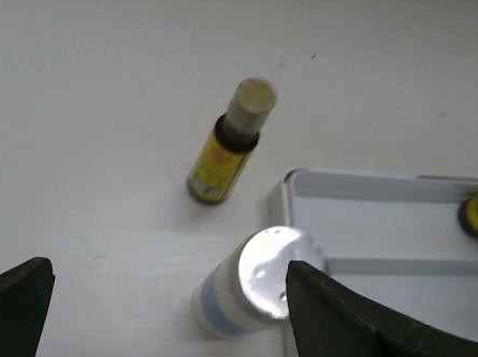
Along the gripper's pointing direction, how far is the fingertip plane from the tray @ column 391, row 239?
Something like 6.9 inches.
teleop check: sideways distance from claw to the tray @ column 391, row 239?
Around 8.6 inches to the right.
